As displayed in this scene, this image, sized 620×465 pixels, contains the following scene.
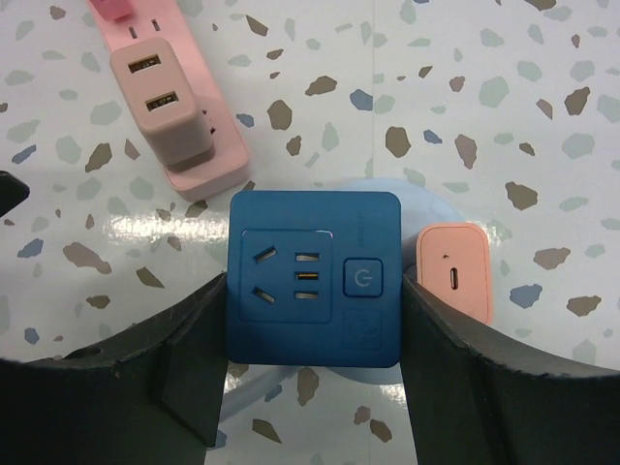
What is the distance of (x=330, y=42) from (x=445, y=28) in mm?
71

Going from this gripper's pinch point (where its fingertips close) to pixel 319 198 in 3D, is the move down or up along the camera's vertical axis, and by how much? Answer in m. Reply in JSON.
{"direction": "up", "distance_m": 0.032}

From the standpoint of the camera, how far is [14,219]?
0.22 meters

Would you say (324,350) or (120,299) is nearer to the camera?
(324,350)

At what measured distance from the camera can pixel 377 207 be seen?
0.424ft

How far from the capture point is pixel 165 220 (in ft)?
0.72

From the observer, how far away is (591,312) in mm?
210

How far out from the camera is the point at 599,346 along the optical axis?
208 mm

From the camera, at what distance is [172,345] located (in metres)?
0.08

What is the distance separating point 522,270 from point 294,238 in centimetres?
15.0

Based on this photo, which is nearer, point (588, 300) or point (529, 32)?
point (588, 300)

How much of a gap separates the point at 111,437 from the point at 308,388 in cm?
15.5

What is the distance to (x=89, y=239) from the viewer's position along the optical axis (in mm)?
218

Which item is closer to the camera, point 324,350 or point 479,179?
point 324,350

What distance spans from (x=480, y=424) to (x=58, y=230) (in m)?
0.24

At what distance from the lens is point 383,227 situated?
0.420 feet

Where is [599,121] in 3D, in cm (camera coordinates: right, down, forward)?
(16.7, -6.9, 22.3)

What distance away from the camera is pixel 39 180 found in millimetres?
223

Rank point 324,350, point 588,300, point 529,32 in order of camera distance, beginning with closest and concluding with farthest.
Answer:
point 324,350
point 588,300
point 529,32

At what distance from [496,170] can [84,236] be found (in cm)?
24.2

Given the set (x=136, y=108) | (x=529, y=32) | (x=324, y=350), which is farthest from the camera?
(x=529, y=32)

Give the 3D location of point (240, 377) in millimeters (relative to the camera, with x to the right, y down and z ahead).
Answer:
(-42, 76, 208)

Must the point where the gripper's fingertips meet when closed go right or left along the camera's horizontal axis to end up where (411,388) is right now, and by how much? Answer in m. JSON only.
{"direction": "right", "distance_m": 0.031}

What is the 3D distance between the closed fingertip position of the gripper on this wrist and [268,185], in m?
0.09

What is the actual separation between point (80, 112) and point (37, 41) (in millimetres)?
56

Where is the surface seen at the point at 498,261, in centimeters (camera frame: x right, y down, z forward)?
(10.2, 1.3, 21.4)

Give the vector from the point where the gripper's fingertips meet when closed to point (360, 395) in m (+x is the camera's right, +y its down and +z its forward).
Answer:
(0.025, 0.067, 0.057)
